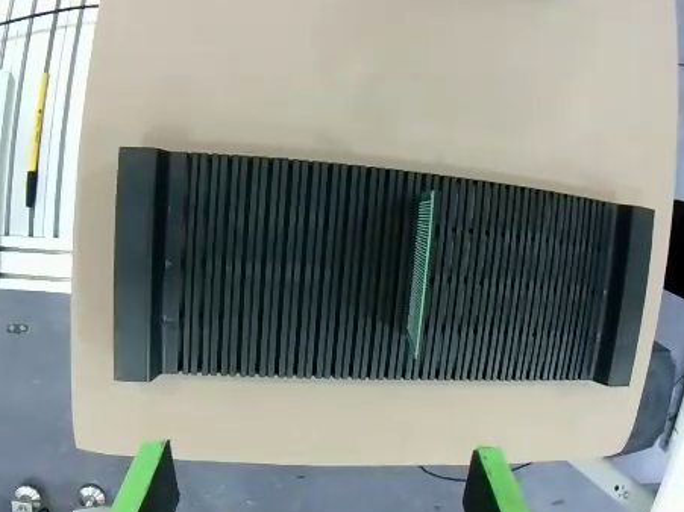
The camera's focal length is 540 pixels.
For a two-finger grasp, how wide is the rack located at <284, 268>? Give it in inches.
7 in, roughly.
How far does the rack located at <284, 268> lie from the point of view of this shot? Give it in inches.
The rack located at <284, 268> sits about 17 in away.
